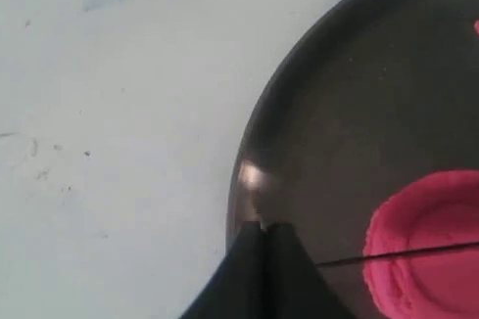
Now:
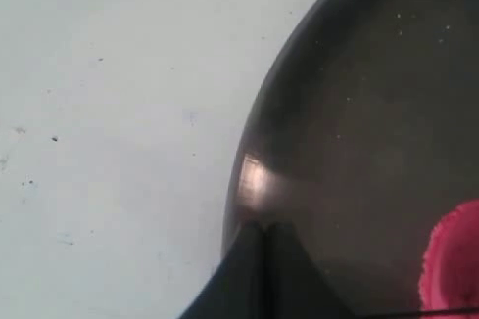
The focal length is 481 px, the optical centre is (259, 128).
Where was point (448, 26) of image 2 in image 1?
[388, 69]
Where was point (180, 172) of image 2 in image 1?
[190, 179]
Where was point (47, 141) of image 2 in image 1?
[81, 156]
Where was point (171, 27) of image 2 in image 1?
[179, 65]
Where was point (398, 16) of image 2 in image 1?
[353, 61]
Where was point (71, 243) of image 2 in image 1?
[105, 235]
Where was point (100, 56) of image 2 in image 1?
[121, 87]
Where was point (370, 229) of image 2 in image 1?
[333, 218]
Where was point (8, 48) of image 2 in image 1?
[42, 80]
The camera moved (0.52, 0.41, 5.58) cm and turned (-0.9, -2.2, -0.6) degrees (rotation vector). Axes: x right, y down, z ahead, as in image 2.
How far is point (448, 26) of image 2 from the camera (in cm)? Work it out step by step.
Match in image 1: (388, 69)
Lens distortion: small
Without the rotation = (388, 69) rotated by (0.9, 2.2, 0.6) degrees = (409, 62)
Parallax in x = 409 - 448 = -39 px
Pixels from centre = 409 - 259 = 150 px
Depth = (focal length · move right - pixels from centre · move ahead) / parallax = (481 · 0.52 - 150 · 5.58) / (-39) = (250.12 - 837) / (-39) = -586.88 / (-39) = 15.0 cm
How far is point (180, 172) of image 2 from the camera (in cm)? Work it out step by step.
Match in image 1: (190, 179)
Lens distortion: small
Without the rotation = (190, 179) rotated by (0.9, 2.2, 0.6) degrees = (208, 171)
Parallax in x = 208 - 180 = 28 px
Pixels from centre = 208 - 259 = -51 px
Depth = (focal length · move right - pixels from centre · move ahead) / parallax = (481 · 0.52 - (-51) · 5.58) / 28 = (250.12 - (-284.58)) / 28 = 534.7 / 28 = 19.1 cm
